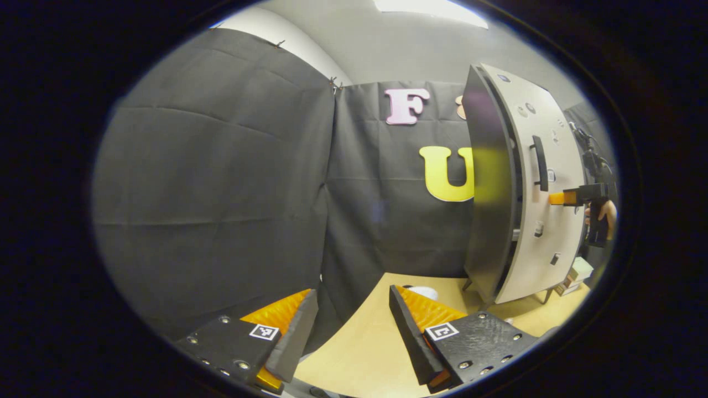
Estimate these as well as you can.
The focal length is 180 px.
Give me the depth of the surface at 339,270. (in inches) 39 inches or so.
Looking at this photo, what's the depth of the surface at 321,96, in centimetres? Somewhere near 96 centimetres.
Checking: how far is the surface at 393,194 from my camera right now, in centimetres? It's about 90 centimetres away.
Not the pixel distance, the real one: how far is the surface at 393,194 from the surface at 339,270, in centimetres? That's roughly 60 centimetres.
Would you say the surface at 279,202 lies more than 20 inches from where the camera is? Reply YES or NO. YES.
